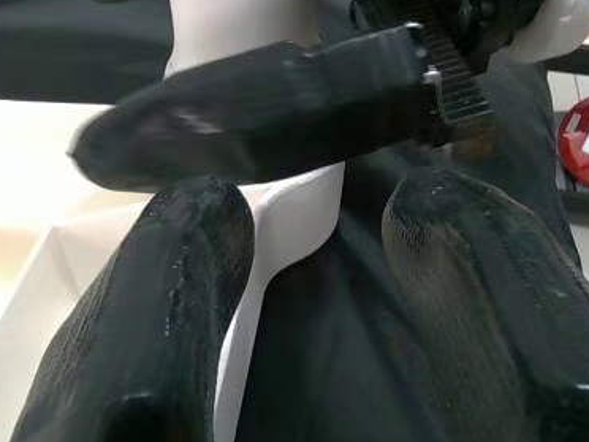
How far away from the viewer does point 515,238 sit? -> About 7.2 cm
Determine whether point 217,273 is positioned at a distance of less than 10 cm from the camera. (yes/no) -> Yes
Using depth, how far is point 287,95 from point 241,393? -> About 10.3 cm
